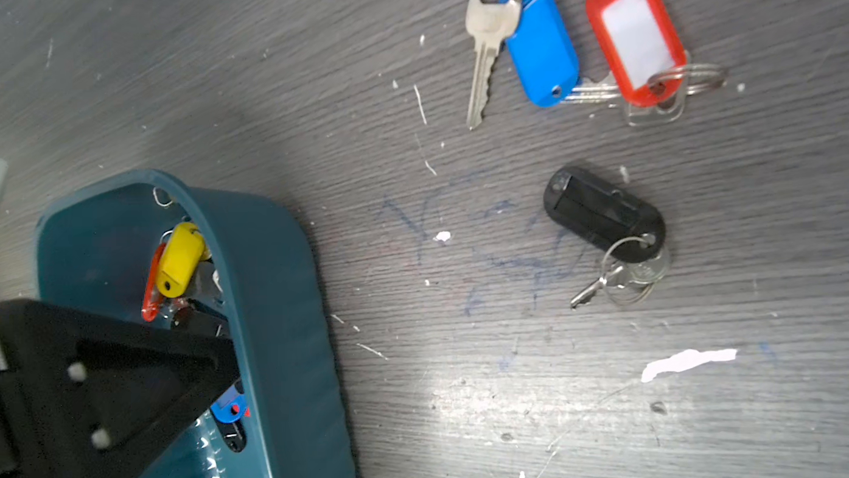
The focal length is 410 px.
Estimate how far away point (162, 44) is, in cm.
25.8
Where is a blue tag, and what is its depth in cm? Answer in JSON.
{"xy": [540, 45], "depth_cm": 15.6}
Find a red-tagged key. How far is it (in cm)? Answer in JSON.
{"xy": [633, 28], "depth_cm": 14.2}
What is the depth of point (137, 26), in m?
0.266
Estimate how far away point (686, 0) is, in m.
0.140
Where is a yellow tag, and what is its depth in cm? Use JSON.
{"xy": [183, 254], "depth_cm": 24.6}
